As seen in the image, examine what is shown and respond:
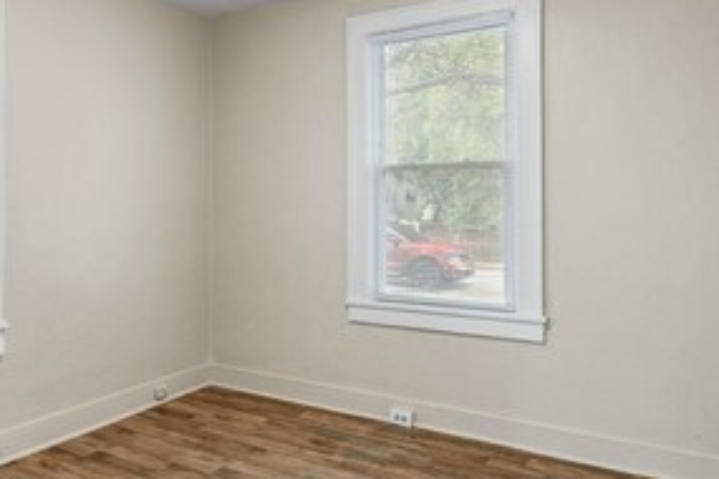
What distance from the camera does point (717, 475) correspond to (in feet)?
11.3

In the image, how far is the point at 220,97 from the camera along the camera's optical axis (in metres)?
4.54

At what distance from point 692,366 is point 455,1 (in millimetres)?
2142

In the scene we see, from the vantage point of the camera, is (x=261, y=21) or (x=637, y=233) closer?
(x=637, y=233)

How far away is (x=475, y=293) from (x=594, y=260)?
62cm

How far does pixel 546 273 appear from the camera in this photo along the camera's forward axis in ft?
12.3

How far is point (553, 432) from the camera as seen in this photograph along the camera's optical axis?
372cm

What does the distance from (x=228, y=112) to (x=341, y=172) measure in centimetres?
97

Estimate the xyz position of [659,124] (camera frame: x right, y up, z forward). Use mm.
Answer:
(1346, 549, 3509)

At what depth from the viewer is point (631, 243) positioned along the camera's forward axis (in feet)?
11.8

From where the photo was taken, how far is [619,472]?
141 inches

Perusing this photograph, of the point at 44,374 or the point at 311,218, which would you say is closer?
the point at 44,374

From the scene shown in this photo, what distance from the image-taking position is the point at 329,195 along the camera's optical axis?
4.24m

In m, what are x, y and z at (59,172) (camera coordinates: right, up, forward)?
(-1.64, 0.36, 3.39)

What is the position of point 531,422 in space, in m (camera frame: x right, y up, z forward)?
(0.82, -0.93, 3.77)

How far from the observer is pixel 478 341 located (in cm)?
388

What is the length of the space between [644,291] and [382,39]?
6.32ft

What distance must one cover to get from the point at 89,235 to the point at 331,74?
1.78 m

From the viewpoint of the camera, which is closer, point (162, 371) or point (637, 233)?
point (637, 233)

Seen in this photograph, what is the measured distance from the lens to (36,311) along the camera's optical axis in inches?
129

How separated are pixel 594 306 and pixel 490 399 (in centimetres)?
72
